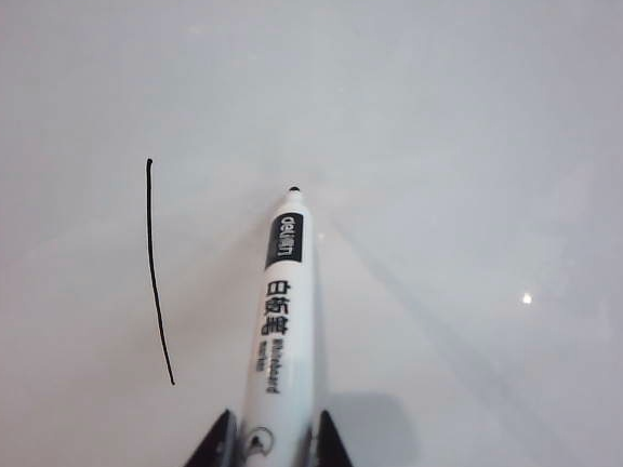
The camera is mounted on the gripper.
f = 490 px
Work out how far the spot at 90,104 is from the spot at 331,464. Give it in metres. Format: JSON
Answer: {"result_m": 0.219}
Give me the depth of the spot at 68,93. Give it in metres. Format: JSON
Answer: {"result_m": 0.245}
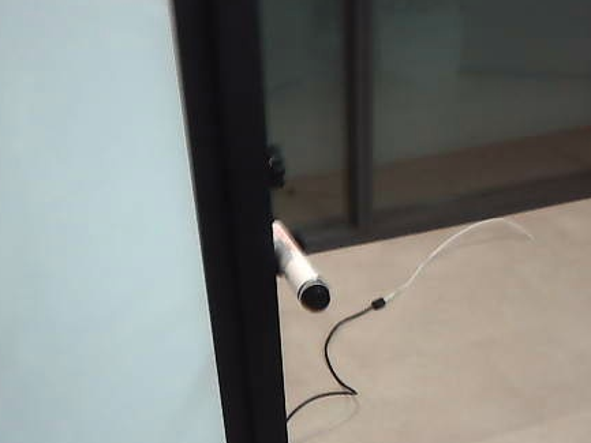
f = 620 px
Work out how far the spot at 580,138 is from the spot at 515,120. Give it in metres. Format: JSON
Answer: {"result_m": 0.304}
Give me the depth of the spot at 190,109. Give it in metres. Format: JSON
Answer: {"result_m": 0.297}
